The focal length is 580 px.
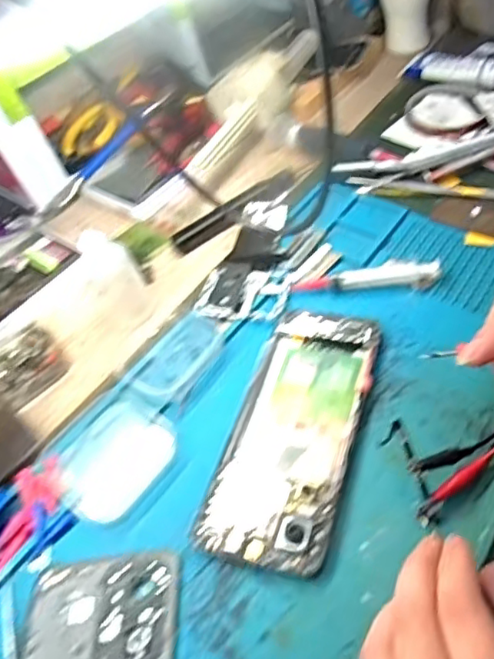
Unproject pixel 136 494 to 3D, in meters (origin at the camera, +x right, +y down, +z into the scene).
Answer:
(-0.058, 0.089, 0.367)

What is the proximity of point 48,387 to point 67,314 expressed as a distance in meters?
0.060

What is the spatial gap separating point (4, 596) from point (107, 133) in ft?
1.301

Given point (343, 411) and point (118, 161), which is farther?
point (118, 161)

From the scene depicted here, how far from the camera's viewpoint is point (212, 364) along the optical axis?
40.9cm

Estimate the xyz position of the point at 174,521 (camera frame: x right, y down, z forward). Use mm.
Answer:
(-35, 100, 350)

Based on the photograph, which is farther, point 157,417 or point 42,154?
point 42,154

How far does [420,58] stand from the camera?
1.839ft

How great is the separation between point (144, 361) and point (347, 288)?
147 mm

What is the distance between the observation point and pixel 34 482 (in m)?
0.384

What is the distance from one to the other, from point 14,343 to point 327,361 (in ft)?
0.734

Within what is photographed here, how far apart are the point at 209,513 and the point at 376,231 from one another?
0.234m

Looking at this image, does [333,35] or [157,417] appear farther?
[333,35]

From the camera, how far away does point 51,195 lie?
1.812 ft

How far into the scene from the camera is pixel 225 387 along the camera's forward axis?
15.68 inches

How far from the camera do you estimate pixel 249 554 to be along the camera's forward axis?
0.327 m

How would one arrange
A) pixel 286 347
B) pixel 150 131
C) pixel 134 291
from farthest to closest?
pixel 150 131
pixel 134 291
pixel 286 347

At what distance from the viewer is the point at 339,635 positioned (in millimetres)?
299

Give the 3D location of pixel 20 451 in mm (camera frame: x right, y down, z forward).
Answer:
(-131, 68, 399)

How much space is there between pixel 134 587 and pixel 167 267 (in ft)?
0.767

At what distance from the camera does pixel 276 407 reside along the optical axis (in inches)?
14.85

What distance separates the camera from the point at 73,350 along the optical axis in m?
0.461

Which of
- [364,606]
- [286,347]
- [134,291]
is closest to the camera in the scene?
[364,606]
